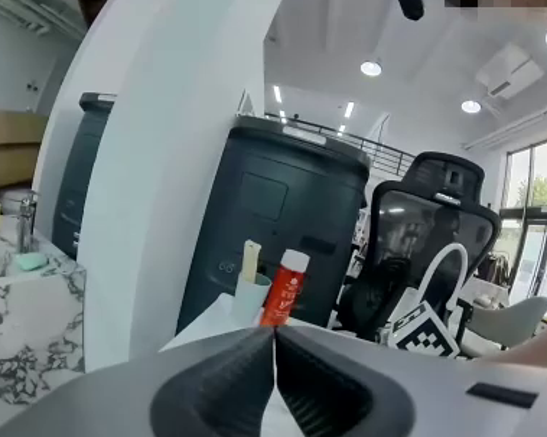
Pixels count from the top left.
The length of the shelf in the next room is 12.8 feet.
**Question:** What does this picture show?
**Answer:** A black gripper points toward a red container with a white cap and a pale cup in a bright indoor room, with large dark bins and an office chair behind them.

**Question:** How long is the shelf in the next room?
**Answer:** The shelf in the next room is 12.8 feet long.

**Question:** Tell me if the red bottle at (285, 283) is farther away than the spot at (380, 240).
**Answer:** No.

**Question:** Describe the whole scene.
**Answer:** The view is from just behind a gripper with two black ribbed fingers, facing a red container with a white cap and a light cup holding pale sticks. Behind them are a large dark bin, a white pillar and a black mesh office chair, with a white bag bearing a black and white pattern nearby. The room has a high white ceiling with lights, a railing above, and tall windows on the right.

